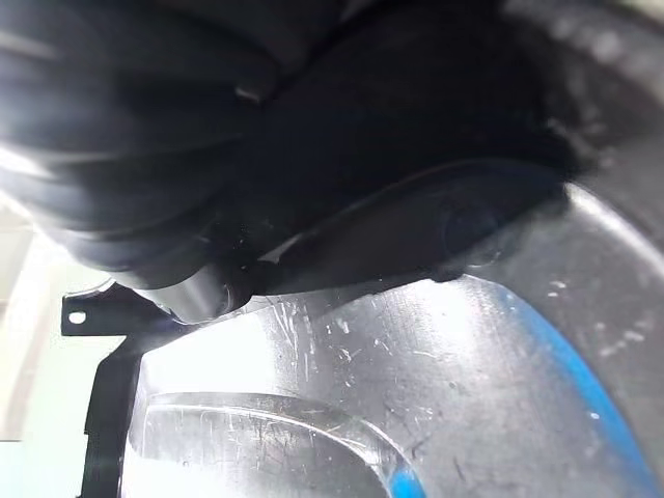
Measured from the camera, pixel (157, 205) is 3.5 in away.
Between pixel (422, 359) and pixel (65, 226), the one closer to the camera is pixel (65, 226).
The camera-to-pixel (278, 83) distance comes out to 3.5 in.
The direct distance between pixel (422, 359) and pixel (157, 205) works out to 3.9 in.
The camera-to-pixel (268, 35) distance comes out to 3.0 in.
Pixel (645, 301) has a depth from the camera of 3.5 in.
